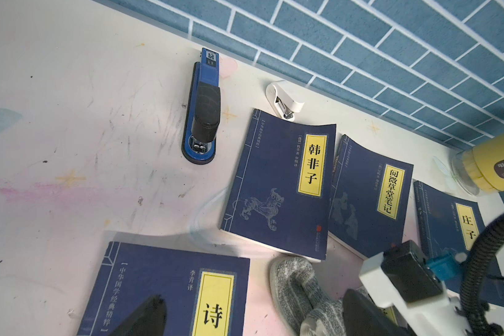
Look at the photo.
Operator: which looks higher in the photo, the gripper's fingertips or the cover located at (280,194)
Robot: the cover located at (280,194)
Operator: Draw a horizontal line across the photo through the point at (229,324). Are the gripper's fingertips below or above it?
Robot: above
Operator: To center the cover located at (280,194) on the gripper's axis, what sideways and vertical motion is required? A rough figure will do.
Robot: right 3 centimeters, then down 5 centimeters
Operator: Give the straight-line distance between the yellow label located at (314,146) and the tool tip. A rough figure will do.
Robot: about 24 centimeters
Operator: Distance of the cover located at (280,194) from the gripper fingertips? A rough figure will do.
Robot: about 18 centimeters
